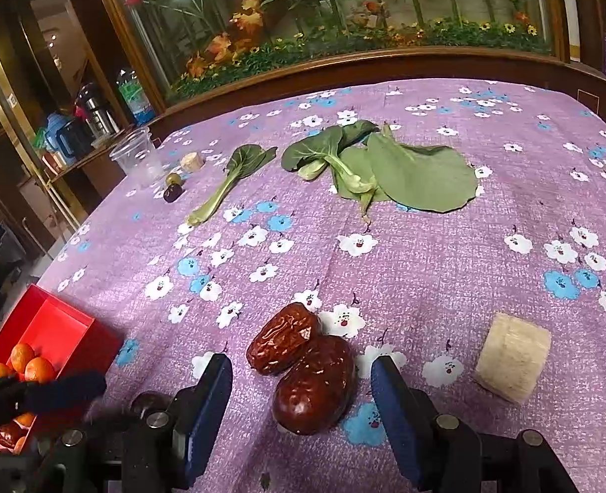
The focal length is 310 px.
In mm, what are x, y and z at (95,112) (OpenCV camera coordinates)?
(-1217, -842, 1384)

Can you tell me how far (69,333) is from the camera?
23.3 cm

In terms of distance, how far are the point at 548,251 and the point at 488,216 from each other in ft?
0.178

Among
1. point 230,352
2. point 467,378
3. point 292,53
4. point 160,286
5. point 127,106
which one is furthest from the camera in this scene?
point 127,106

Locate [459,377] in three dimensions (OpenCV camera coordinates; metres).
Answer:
(0.077, 0.062, 0.125)

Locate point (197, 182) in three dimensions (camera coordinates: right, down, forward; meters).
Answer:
(-0.137, -0.086, 0.378)

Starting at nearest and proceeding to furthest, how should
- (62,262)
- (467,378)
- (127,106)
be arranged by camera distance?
(467,378)
(62,262)
(127,106)

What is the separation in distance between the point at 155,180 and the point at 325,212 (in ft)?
1.111

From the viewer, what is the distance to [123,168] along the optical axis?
1.399 ft

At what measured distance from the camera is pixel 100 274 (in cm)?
29.8

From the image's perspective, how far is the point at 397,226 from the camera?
215 mm

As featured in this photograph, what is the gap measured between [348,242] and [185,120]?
1367mm

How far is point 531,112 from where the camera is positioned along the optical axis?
12.59 inches

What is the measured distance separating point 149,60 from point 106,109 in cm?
49.2

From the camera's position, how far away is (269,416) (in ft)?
0.450

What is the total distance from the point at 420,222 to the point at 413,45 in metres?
1.102

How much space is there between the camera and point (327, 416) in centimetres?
11.4

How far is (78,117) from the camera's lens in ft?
4.169

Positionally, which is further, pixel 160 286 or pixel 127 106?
pixel 127 106

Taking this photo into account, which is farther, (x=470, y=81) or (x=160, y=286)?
(x=470, y=81)

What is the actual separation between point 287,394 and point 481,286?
127mm

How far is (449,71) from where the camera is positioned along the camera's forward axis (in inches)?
36.15

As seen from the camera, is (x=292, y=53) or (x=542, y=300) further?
(x=292, y=53)
